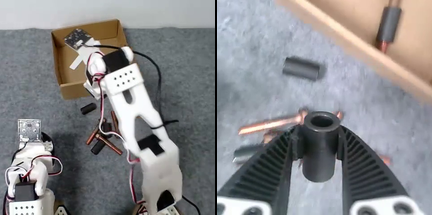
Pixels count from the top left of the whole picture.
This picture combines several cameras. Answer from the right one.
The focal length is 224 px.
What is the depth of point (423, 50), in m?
0.245
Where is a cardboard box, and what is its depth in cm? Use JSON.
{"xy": [357, 45], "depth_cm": 17.1}
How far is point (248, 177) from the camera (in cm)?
8.5
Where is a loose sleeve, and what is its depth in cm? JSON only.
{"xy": [301, 68], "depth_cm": 22.0}
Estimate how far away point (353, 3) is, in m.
0.230
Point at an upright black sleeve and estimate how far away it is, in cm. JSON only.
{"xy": [318, 152], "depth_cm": 11.7}
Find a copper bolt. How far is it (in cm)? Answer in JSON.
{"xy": [268, 124], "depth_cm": 23.1}
